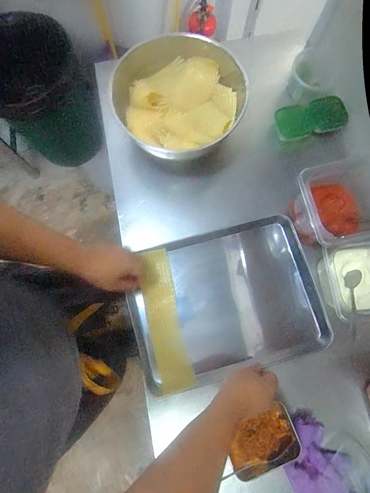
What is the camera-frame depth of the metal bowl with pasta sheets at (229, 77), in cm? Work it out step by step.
Edge pixels: (109, 97), (248, 97)
Actual size across the line of sight ≈ 34.4 cm
Size in the image = 248 - 109 = 139 px
Focal length ≈ 260 px
Distance = focal length × actual size / size in the image = 260 × 34.4 / 139 = 64.3 cm
